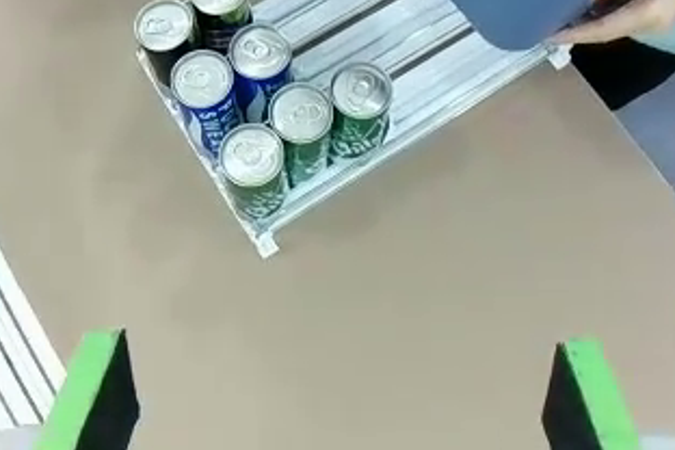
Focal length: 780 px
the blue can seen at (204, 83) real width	0.04 m
